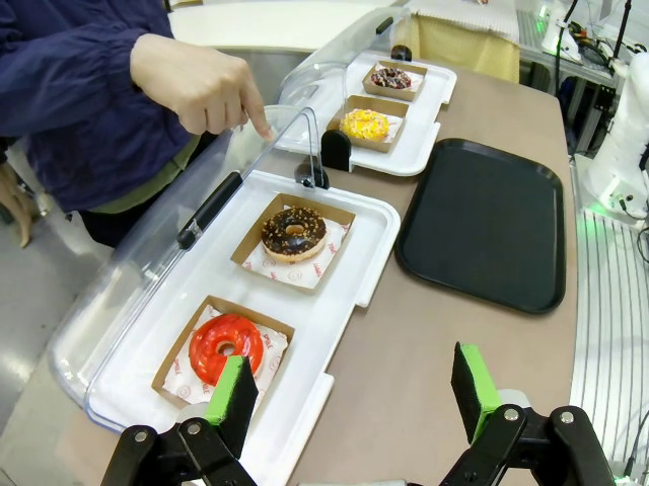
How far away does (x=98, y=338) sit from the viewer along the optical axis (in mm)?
275

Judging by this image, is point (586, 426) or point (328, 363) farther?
point (328, 363)

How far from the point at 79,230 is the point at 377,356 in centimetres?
212.8

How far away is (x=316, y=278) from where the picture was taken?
0.50 meters

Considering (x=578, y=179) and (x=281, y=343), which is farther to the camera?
(x=578, y=179)

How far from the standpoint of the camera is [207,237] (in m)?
0.56

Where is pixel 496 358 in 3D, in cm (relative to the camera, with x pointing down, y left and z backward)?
(13.9, -21.6, -41.3)

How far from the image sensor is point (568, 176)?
610 millimetres

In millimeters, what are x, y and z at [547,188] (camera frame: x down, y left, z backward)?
(-111, -414, -592)

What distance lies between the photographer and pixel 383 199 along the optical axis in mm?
593

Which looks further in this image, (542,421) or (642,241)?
(642,241)

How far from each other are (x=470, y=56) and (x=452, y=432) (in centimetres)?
127.7

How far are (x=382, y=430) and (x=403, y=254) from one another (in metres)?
0.24

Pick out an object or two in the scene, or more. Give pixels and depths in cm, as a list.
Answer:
- black tray [487, 224]: 54.6 cm
- chocolate-glazed donut [293, 232]: 52.2 cm

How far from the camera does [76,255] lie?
69.45 inches

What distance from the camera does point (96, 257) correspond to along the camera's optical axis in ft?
5.72

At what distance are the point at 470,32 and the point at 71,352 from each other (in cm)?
141.0

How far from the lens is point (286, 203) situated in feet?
1.88
